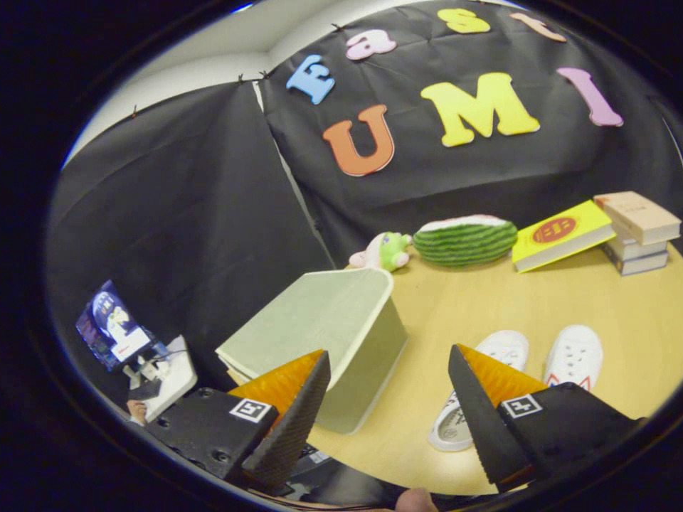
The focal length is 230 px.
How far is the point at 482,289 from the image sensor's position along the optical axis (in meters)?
0.451

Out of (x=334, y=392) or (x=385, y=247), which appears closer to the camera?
(x=334, y=392)

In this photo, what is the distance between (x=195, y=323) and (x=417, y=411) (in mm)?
972

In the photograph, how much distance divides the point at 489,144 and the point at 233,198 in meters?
1.051

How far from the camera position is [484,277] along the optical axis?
488 mm

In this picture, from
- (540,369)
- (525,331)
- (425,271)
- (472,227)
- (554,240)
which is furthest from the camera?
(425,271)

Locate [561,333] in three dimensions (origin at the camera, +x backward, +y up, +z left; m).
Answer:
(-0.192, -0.134, -0.309)

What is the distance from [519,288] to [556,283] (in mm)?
92

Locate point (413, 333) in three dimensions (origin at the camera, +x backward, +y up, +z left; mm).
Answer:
(-438, -189, -144)

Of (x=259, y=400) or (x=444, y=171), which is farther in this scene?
(x=444, y=171)

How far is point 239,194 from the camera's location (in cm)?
94.7

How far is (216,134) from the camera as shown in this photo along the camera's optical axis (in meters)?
0.823

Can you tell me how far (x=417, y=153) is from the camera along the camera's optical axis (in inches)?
28.28

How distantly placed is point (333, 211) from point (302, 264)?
1.100 ft

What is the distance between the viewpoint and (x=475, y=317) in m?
0.382

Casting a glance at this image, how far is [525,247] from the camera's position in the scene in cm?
42.5

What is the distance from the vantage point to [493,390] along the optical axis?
0.229ft
